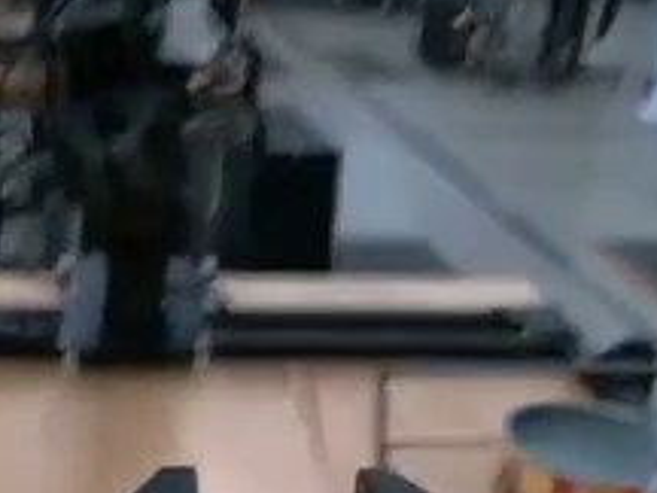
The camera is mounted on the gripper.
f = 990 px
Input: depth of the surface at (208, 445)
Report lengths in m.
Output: Roughly 0.683 m
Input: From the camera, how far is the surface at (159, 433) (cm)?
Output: Roughly 69.4 cm
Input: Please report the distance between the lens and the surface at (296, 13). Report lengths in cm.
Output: Roughly 600.3 cm
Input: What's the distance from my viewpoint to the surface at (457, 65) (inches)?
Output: Roughly 240.1 in
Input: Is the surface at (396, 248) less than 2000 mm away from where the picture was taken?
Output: No
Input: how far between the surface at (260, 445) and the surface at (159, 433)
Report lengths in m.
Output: Roughly 0.073 m
